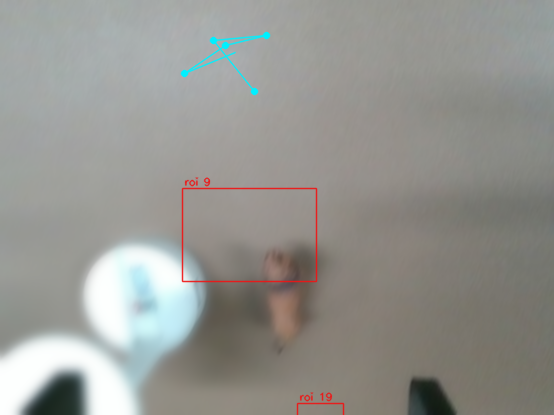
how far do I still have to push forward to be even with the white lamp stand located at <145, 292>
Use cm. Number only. 38.2
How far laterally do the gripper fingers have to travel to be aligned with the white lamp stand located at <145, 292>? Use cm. 12.8 to the left
